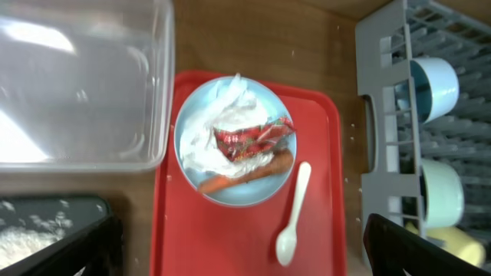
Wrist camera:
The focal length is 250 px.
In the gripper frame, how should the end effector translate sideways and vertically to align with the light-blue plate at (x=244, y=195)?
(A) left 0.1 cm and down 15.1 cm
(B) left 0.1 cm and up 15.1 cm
(A)

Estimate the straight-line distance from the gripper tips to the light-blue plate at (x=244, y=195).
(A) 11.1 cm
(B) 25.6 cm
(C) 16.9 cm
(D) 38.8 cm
(B)

